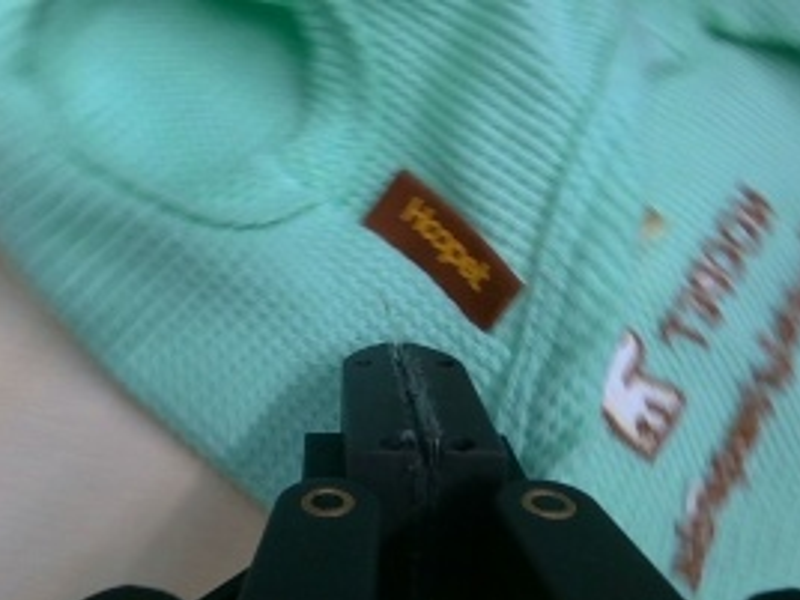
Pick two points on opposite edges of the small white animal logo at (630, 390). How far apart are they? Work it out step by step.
True size: about 1.5 cm
Opposite edges: (609, 361), (666, 438)
Size in pixels = sqrt((666 - 609)^2 + (438 - 361)^2) = 96 px
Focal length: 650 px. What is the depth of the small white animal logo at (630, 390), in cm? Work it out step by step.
Depth = focal length * true size / size in pixels = 650 * 1.5 / 96 = 10.2 cm
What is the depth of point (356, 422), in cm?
8.2
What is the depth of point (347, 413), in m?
0.08
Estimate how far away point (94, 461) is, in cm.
10.6
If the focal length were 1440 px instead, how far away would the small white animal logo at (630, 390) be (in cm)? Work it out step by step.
Depth = focal length * true size / size in pixels = 1440 * 1.5 / 96 = 22.5 cm
